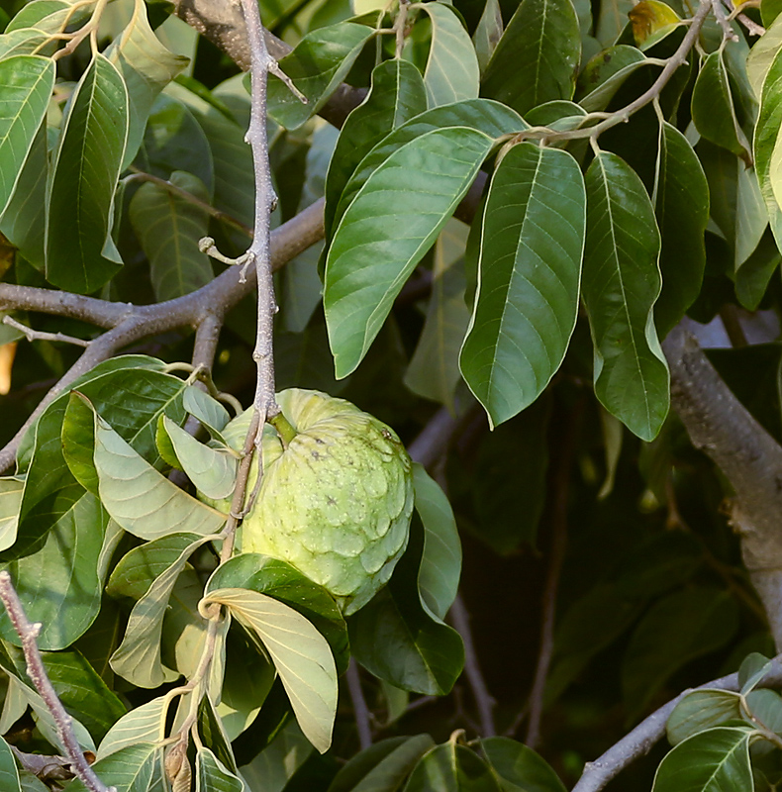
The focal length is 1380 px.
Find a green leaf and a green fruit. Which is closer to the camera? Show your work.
Green leaf: at (624, 296), depth ≈ 65.9 cm
Green fruit: at (330, 495), depth ≈ 59.2 cm
Compare the depths: 59.2 < 65.9
Answer: green fruit
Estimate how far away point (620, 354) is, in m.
0.660
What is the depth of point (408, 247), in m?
0.598
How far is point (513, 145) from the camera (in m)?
0.634
